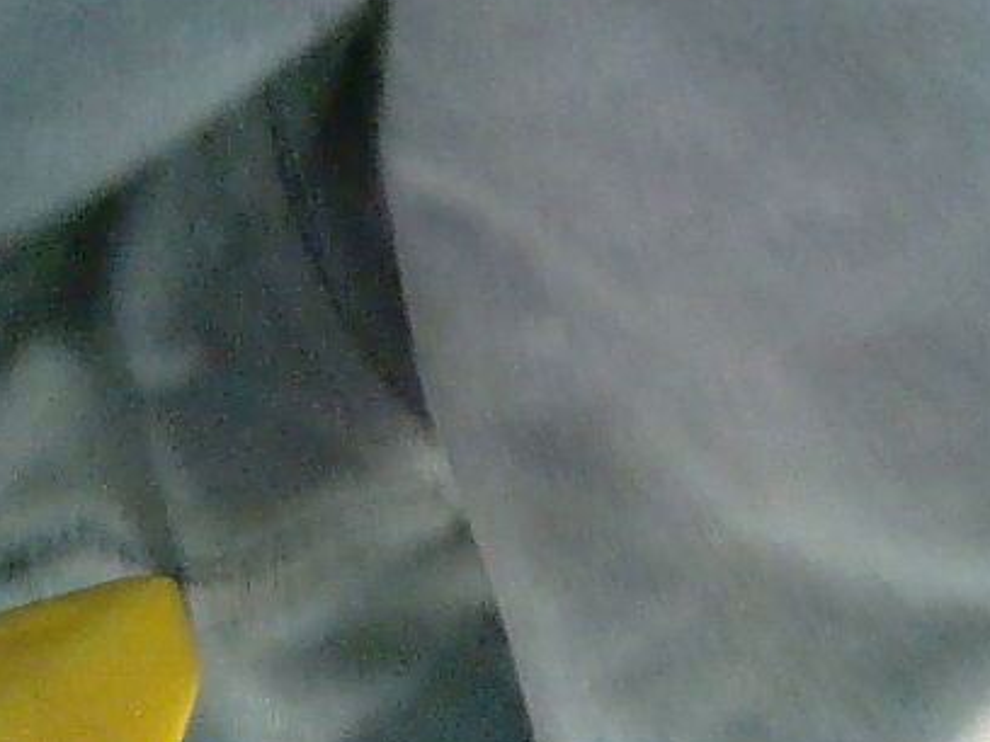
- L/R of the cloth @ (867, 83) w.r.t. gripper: Right
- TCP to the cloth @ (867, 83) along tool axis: 3cm
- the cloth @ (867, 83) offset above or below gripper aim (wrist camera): Up by 5cm
